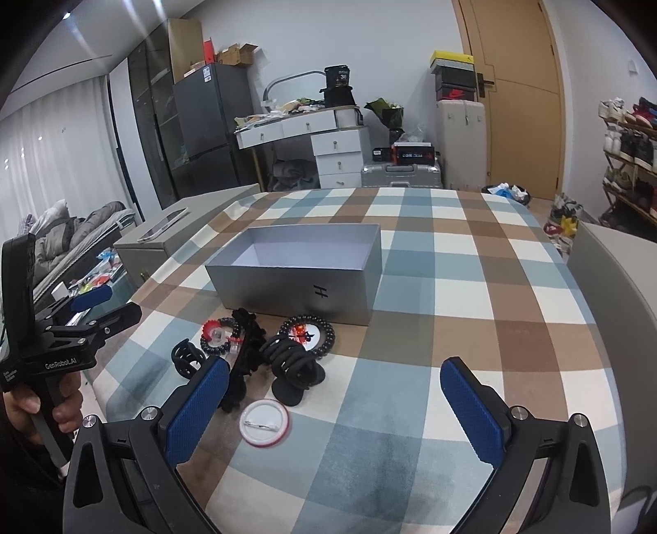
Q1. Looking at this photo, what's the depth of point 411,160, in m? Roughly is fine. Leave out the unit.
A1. 1.3

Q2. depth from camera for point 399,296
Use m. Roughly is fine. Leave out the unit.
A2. 0.3

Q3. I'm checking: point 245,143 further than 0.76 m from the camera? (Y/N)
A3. Y

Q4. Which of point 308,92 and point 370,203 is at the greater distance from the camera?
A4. point 308,92

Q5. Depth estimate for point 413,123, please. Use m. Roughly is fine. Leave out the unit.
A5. 1.6

